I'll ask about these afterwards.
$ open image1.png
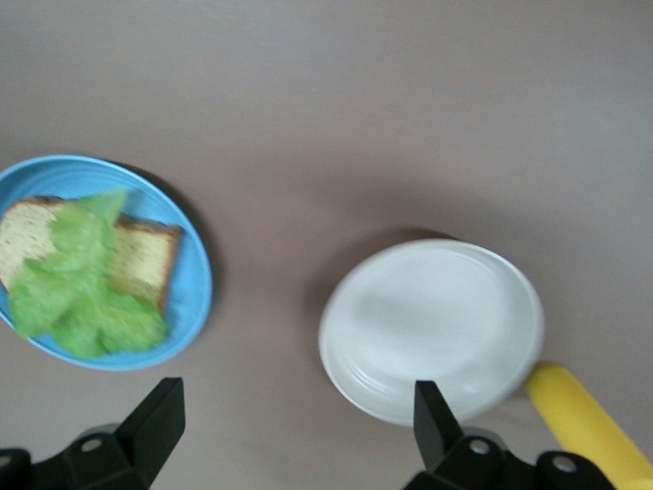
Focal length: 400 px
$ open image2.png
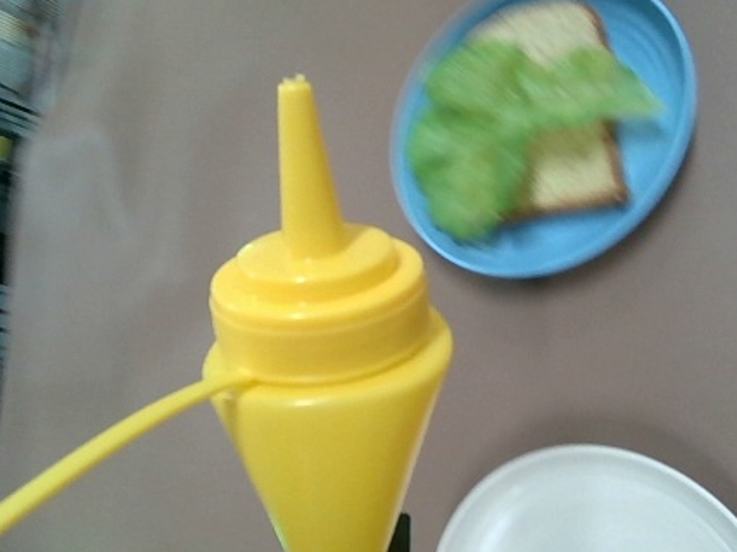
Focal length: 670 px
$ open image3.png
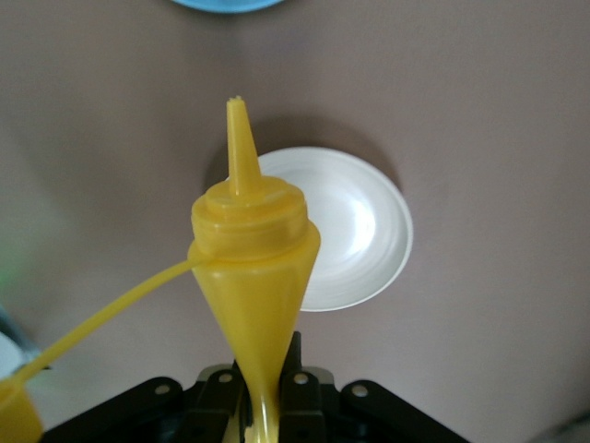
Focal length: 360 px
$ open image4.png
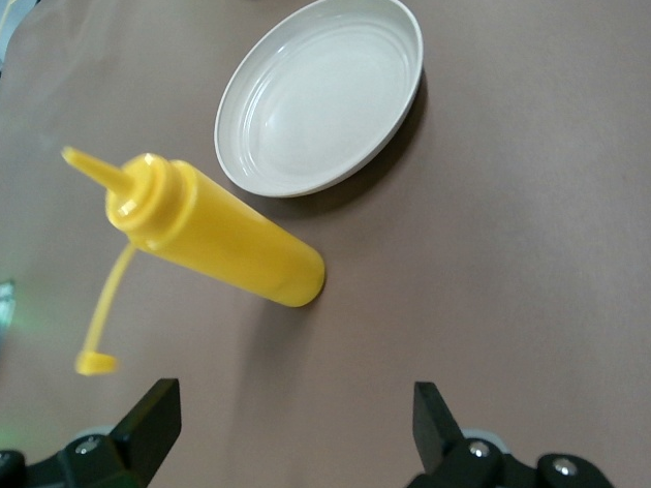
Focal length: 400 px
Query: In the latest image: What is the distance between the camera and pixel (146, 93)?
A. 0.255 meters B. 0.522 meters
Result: B
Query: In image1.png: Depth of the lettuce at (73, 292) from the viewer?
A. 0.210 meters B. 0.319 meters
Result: B
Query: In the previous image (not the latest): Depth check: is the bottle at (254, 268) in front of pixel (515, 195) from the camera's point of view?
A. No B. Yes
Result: B
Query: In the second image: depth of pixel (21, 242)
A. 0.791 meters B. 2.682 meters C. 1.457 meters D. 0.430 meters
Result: A
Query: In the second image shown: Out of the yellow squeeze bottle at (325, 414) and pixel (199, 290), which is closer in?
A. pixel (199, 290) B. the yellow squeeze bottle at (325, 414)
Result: B
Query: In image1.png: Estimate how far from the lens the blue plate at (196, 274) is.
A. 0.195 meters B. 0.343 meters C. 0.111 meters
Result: B
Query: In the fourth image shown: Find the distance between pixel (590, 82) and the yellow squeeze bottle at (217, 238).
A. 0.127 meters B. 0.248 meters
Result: B
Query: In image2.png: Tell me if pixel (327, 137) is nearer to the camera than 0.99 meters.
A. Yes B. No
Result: A
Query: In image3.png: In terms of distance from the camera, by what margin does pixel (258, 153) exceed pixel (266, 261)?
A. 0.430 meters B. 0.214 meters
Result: B
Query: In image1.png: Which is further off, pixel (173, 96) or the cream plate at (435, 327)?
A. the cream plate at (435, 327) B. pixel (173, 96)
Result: A
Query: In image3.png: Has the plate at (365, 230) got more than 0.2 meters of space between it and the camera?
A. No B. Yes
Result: B
